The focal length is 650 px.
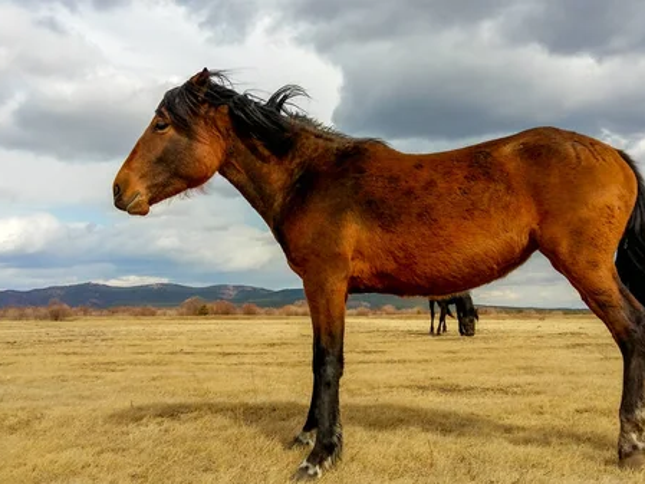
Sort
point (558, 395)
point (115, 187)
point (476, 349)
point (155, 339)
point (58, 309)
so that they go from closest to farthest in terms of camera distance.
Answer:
point (115, 187) < point (558, 395) < point (476, 349) < point (155, 339) < point (58, 309)

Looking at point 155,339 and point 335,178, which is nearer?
point 335,178

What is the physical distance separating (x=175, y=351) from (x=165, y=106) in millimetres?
14460

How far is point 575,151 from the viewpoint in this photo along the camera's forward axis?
620cm

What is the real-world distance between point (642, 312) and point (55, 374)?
41.0 feet

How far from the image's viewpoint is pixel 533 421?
8.13 meters

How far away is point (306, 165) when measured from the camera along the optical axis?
7020 millimetres

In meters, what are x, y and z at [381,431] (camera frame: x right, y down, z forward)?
(0.67, 2.17, 7.41)

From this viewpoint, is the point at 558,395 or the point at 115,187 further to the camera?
the point at 558,395

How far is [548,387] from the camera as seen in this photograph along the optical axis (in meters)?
11.3

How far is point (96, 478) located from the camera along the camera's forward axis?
19.0 feet

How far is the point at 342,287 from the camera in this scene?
6.28 m

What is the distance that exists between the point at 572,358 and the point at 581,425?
9532 mm

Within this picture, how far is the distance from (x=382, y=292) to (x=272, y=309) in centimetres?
7388

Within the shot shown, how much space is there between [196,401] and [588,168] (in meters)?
6.54

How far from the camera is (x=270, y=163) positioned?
7130 mm

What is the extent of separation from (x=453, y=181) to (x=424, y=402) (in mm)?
4498

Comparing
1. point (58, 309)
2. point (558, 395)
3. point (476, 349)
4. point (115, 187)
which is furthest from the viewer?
point (58, 309)

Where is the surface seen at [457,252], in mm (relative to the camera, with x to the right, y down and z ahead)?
(1292, 96, 6175)

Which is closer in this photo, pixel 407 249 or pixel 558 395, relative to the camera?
pixel 407 249

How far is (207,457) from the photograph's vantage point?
21.0 feet

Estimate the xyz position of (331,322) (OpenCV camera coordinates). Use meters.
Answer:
(0.09, 0.78, 6.33)

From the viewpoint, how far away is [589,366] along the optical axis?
48.1 ft
